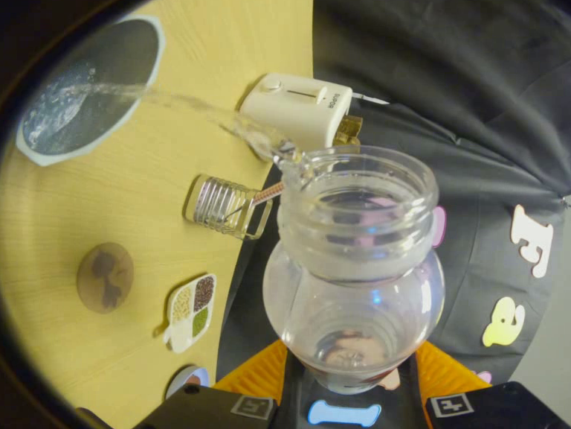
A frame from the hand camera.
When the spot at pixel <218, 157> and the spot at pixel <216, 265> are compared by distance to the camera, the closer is the spot at pixel <218, 157>.
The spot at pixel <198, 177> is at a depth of 38.3 centimetres.
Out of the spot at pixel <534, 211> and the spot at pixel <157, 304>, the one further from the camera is the spot at pixel <534, 211>.
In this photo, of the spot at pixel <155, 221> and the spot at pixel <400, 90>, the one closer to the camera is the spot at pixel <155, 221>.
